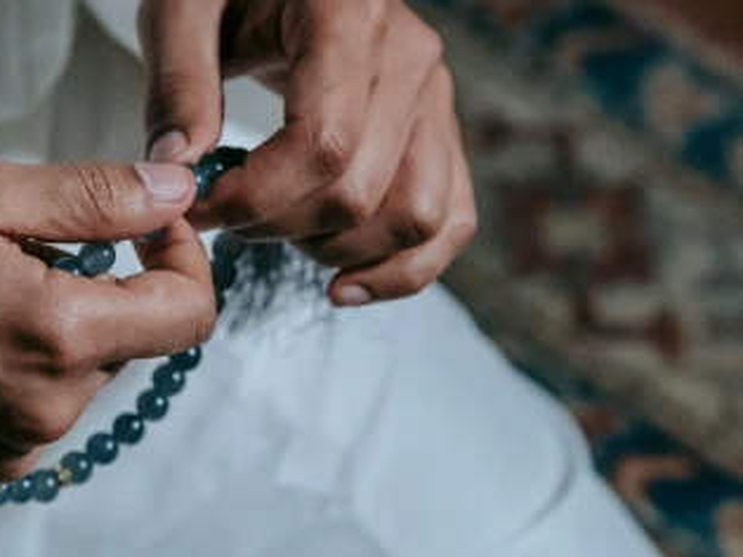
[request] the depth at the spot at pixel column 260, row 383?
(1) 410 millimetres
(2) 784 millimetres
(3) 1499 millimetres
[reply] (2)
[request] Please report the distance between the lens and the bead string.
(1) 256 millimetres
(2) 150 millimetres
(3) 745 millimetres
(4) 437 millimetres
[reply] (3)
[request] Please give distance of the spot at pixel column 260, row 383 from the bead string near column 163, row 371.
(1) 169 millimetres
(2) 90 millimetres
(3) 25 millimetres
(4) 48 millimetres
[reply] (4)
